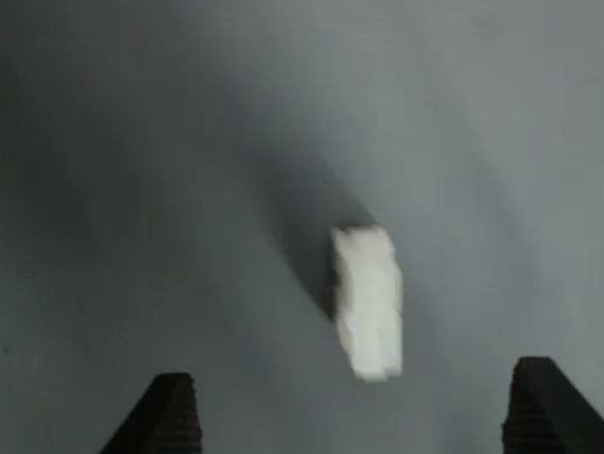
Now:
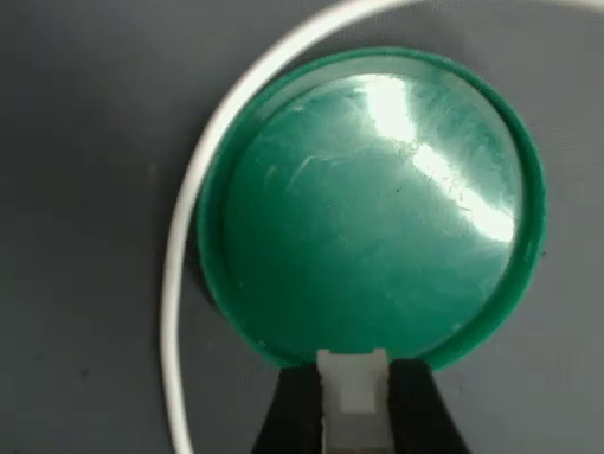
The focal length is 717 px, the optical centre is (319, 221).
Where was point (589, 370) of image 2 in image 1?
out of view
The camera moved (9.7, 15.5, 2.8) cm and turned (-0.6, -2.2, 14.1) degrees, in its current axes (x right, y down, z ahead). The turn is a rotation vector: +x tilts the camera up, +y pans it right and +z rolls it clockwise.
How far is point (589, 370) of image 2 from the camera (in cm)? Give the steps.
Match in image 1: out of view, so can't triangulate
Depth by eye ≈ 20.9 cm
